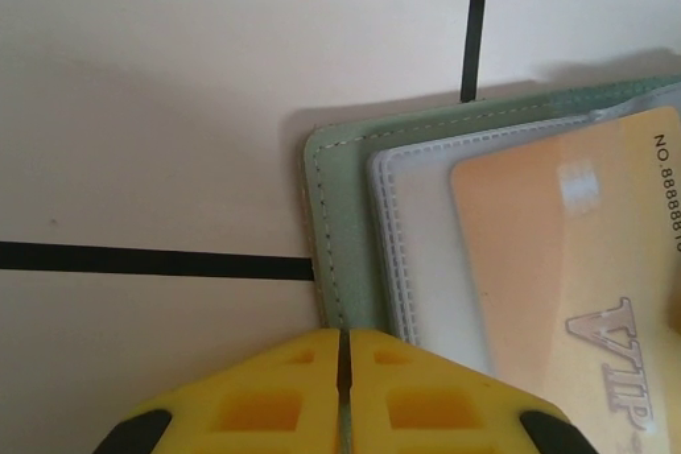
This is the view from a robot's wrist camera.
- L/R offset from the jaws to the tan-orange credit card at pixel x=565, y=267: Right by 4.2 centimetres.
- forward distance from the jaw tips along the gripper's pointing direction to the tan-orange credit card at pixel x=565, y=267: 1.2 centimetres.
